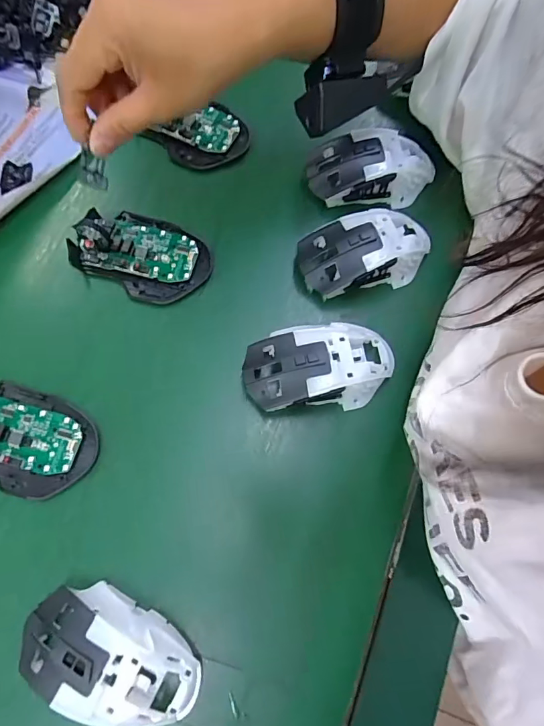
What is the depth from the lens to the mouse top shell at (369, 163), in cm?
37.6
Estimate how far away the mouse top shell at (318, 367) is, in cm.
32.6
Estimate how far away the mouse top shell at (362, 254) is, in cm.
35.2
